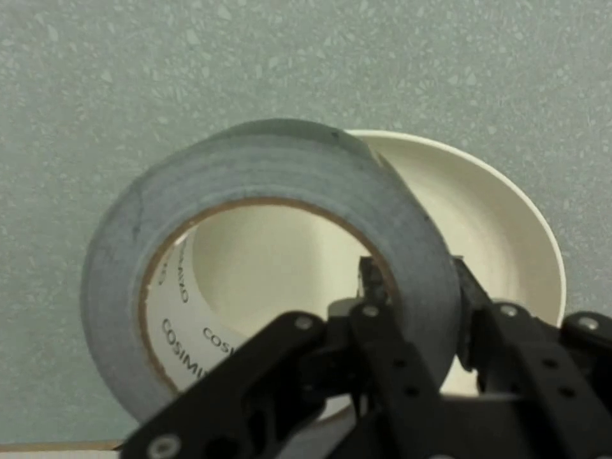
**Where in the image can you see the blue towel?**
no blue towel in this image

**How far away does point <488, 219> sit from the point where this was shot, in mm? Number only.**
274

**Where in the image do you see the tape, and how far from the camera (in mm)?**
<271, 162>, 129 mm

**Do you have the plate in sight?**
yes

**Can you tell me which is farther away, point <114, 238> or point <571, 152>?**
point <571, 152>

